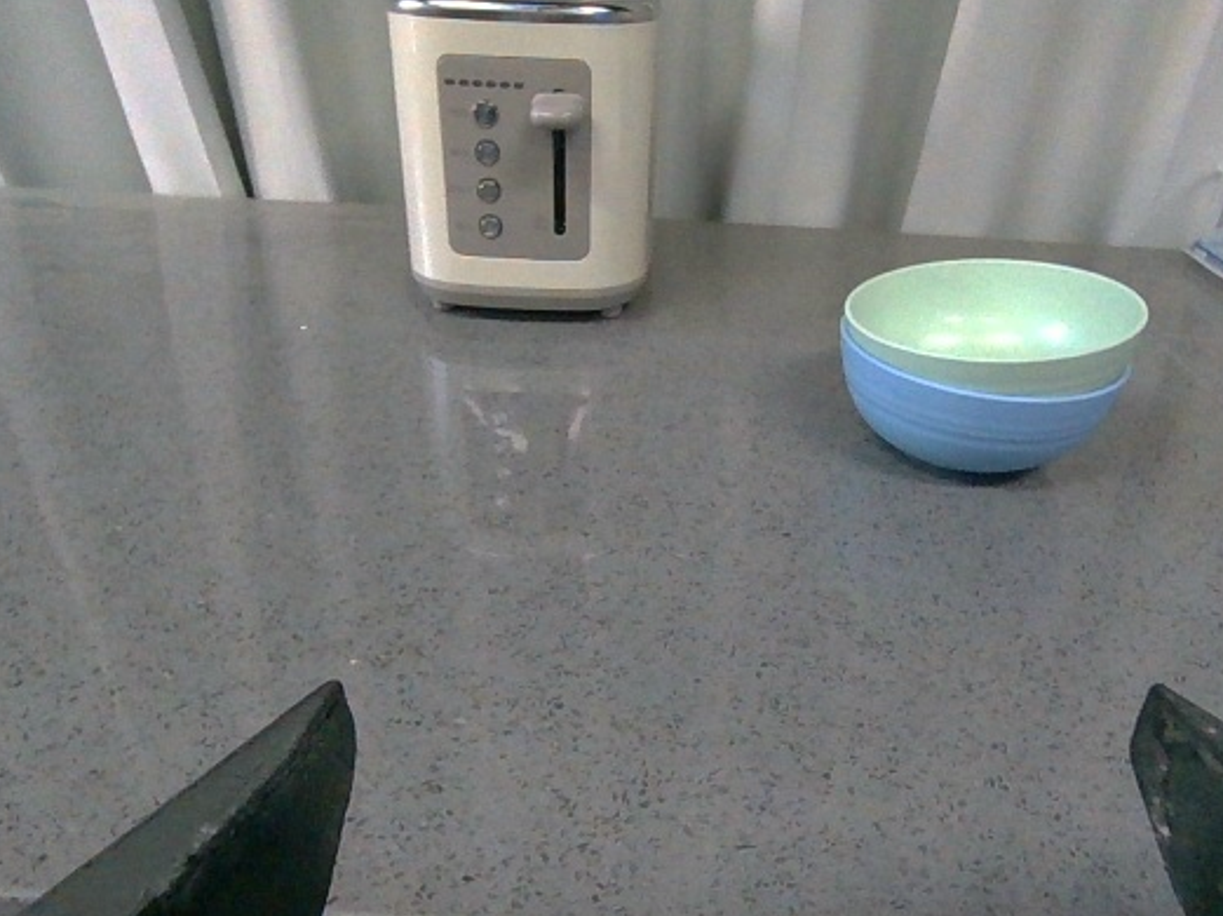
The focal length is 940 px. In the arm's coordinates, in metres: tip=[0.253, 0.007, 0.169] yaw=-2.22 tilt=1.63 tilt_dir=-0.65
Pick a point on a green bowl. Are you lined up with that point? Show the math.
Green bowl: pixel (1031, 329)
Going straight down, the gripper lands: below the image
Gap right in the image ~ 0.189 m
Gap up in the image ~ 0.386 m
Image right, in the arm's axes = (cos(yaw), sin(yaw)) = (cos(-2.22), sin(-2.22)) = (-0.605, -0.797)
Image up, in the arm's axes = (-sin(yaw), cos(yaw)) = (0.797, -0.605)
Move = gap right * image right + gap up * image up = 0.189 * (-0.605, -0.797) + 0.386 * (0.797, -0.605) = (0.193, -0.384) m
New position = tip + move = (0.253, 0.007) + (0.193, -0.384) = (0.446, -0.377) m
Length of the move = sqrt(0.193**2 + (-0.384)**2) = 0.430 m
Lined up (within 0.02 m)? 0.430 >= 0.02, so no
